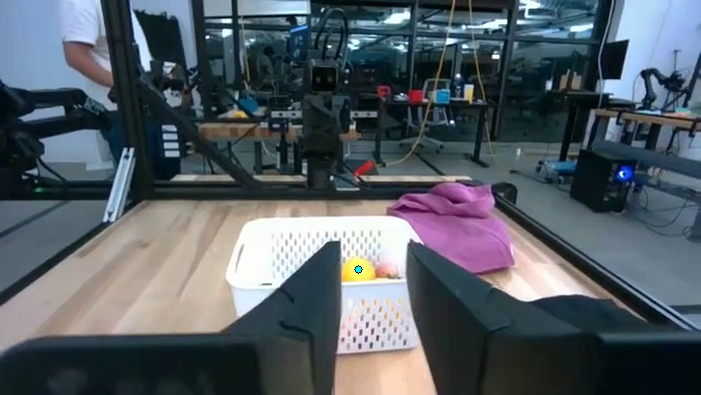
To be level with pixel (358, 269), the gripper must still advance 24.8cm.
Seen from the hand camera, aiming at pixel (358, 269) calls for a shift down.
